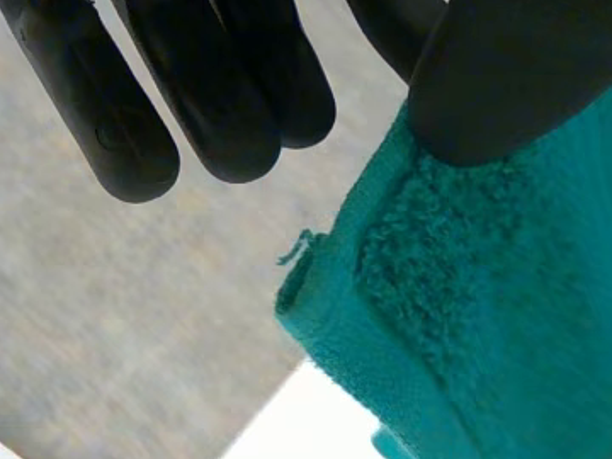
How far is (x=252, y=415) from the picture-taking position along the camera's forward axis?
0.701m

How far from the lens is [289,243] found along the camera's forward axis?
2.273ft

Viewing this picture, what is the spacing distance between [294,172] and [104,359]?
266 millimetres

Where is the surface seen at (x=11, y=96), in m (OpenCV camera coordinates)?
(-0.282, -0.128, 0.633)

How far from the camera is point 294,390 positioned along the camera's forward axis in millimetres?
662

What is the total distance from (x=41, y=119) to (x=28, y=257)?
0.439 ft

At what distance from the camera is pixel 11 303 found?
0.650 meters

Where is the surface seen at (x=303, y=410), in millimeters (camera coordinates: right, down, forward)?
(-2, 162, 609)

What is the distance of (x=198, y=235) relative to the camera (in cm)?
67.5

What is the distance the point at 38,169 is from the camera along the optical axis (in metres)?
0.643

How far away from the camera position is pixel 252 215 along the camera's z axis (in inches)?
26.91

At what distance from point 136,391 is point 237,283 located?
14.7cm

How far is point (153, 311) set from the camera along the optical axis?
2.214ft

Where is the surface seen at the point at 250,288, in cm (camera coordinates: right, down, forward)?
(-5.6, 5.9, 69.0)

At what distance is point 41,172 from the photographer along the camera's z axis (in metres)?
0.644
